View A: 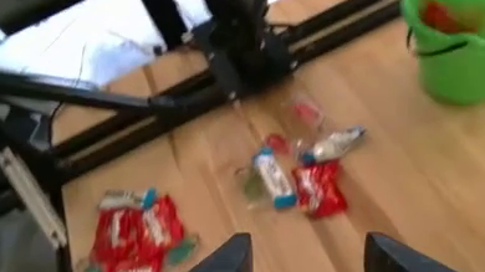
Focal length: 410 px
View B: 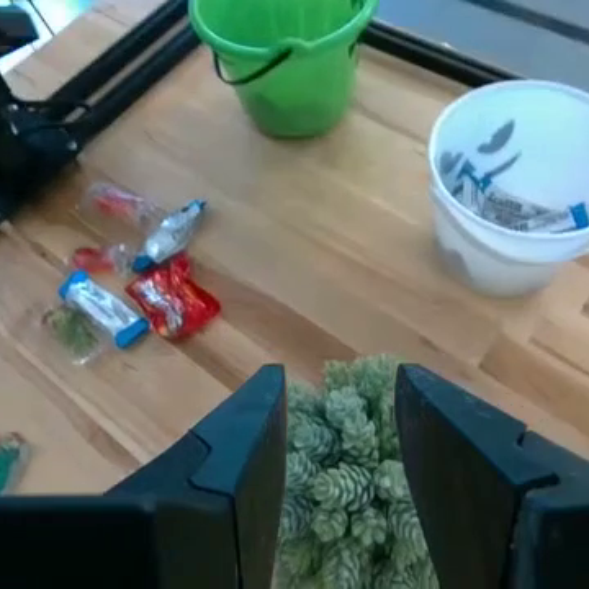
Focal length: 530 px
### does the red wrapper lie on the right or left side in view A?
right

